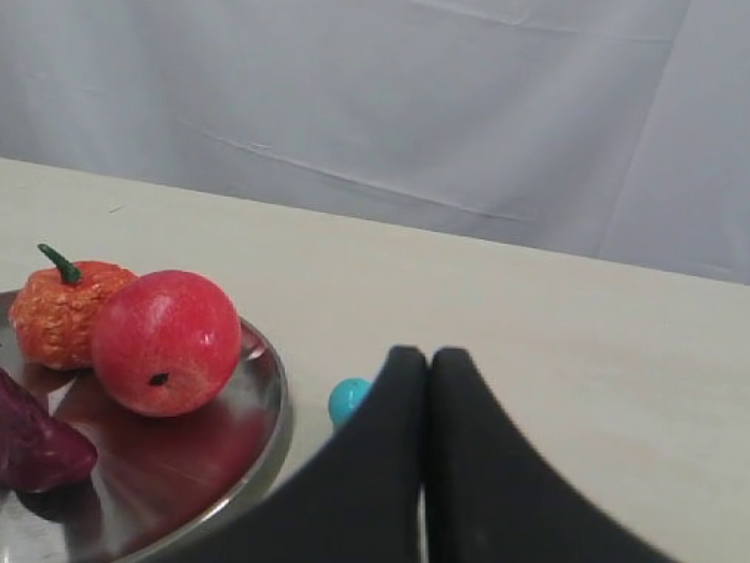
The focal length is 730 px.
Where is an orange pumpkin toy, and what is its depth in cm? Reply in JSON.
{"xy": [53, 309], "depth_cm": 43.8}
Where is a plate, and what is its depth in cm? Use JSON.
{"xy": [166, 475], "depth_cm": 38.1}
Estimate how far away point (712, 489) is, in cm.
42.5
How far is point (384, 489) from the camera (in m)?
0.073
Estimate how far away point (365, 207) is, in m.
1.118
